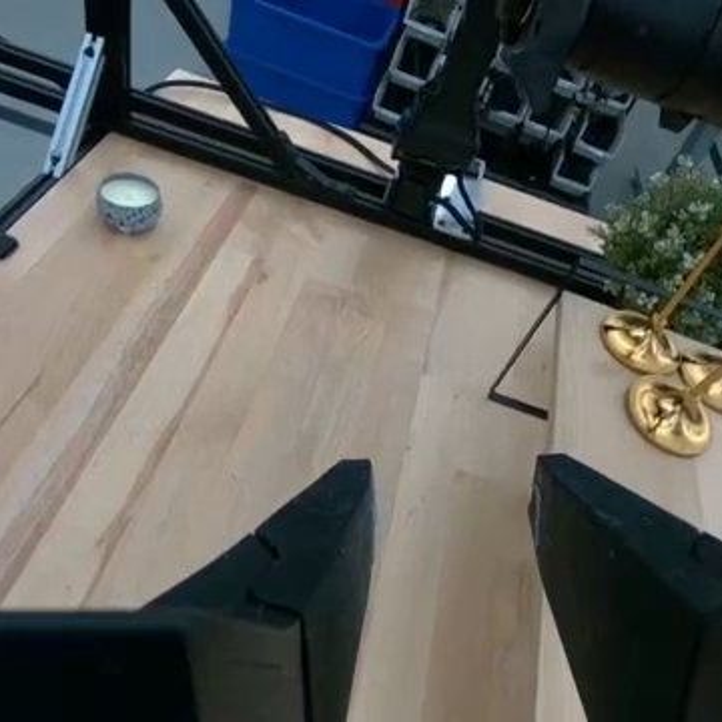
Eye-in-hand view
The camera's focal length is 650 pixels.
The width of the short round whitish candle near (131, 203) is 0.058 metres.
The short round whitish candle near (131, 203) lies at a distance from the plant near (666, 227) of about 0.518 metres.
